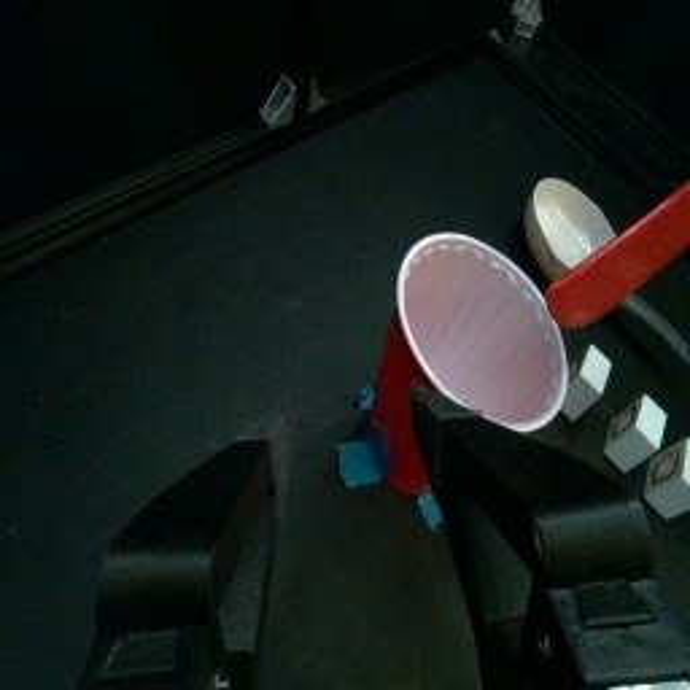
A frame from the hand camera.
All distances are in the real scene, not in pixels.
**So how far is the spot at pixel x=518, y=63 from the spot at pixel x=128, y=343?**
Approximately 727 millimetres.

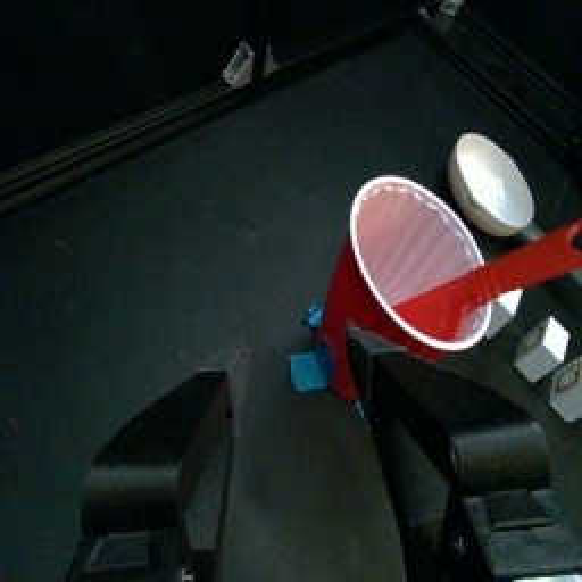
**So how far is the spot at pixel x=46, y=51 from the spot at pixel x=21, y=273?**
Approximately 131 millimetres.

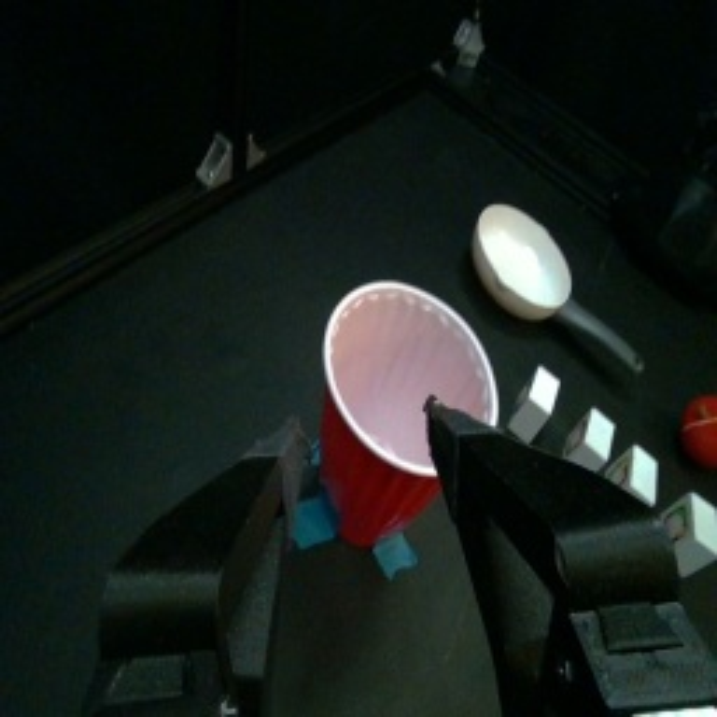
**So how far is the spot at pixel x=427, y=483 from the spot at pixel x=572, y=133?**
Approximately 901 millimetres.

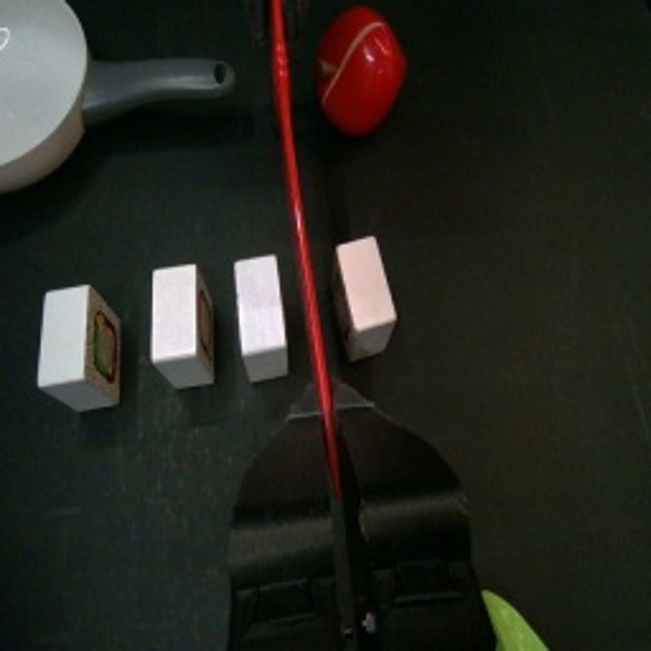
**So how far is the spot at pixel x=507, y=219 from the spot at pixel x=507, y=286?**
Approximately 41 millimetres.

